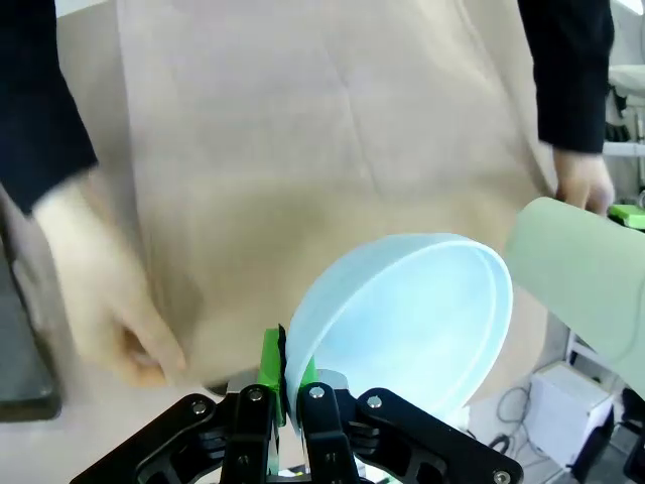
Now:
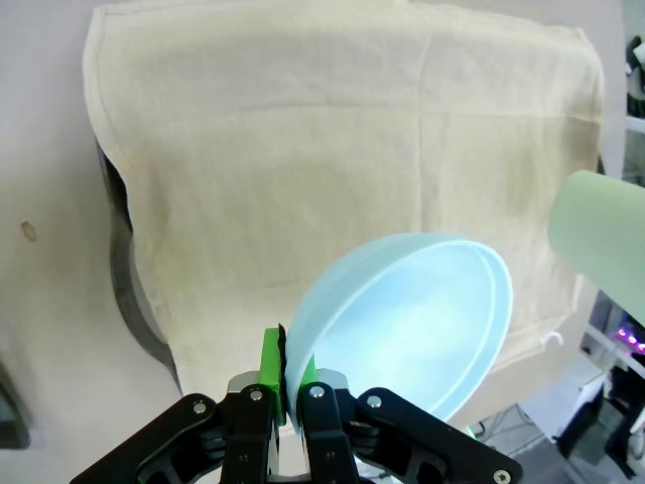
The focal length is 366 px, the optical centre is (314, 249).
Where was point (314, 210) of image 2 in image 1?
[281, 217]
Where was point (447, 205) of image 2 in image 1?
[379, 211]
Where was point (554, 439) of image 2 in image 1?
[569, 467]
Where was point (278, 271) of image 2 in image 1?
[259, 261]
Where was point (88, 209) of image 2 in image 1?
[130, 219]
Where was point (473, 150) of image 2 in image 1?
[394, 171]
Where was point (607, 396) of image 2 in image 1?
[620, 420]
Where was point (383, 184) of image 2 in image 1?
[328, 198]
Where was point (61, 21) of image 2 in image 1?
[113, 95]
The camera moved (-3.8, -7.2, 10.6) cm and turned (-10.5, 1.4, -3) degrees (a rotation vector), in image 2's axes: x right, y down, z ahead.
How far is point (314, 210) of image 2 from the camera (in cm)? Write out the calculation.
In image 1: (281, 217)
Lens distortion: small
With the camera's turn undone = (281, 217) rotated by (10.5, -1.4, 3) degrees = (274, 145)
Disparity in y = 145 - 210 = -65 px
Pixels from centre = 145 - 249 = -104 px
Depth = (focal length * move down - pixels from centre * move ahead) / disparity = (366 * (-7.2) - (-104) * 10.6) / (-65) = (-2635.2 - (-1102.4)) / (-65) = -1532.8 / (-65) = 23.6 cm
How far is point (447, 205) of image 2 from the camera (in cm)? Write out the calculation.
In image 1: (379, 211)
Lens distortion: too large to triangulate
Estimated depth: about 26.6 cm
